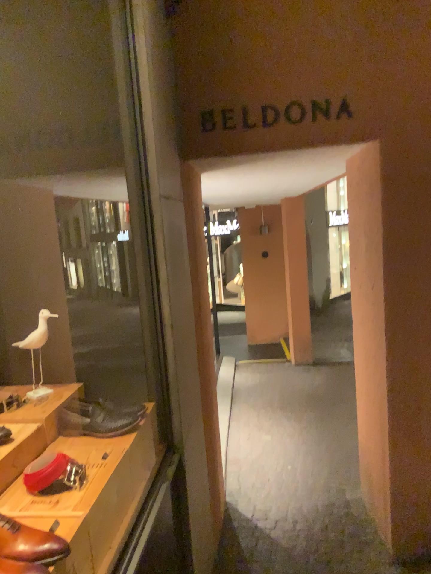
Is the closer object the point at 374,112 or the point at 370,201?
the point at 374,112

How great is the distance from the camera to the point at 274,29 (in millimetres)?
2172

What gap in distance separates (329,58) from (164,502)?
2008 mm

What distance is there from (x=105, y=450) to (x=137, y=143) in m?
1.06

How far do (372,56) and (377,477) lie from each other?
220 cm

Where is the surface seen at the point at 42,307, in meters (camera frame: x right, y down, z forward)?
(-0.68, 0.10, 1.88)

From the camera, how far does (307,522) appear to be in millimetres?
2826

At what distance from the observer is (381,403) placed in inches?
95.3

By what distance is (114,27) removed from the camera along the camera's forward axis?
172 cm

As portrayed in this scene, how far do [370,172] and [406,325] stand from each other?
82 centimetres

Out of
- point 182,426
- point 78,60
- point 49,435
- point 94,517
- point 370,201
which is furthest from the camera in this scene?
point 370,201

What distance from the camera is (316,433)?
429 cm

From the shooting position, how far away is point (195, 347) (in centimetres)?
224

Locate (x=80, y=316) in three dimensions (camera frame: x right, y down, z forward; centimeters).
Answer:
(-52, 14, 186)

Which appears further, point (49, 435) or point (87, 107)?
point (87, 107)

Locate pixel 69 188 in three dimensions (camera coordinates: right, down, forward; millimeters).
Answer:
(-548, -350, 1806)

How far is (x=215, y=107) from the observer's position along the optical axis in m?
2.23

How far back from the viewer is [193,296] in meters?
2.31

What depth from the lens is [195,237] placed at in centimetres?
241

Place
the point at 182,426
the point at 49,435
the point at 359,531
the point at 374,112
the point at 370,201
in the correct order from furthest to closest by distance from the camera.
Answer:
the point at 359,531, the point at 370,201, the point at 374,112, the point at 182,426, the point at 49,435

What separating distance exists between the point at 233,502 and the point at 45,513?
2.20m

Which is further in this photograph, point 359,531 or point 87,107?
point 359,531

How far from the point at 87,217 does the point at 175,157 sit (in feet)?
1.87
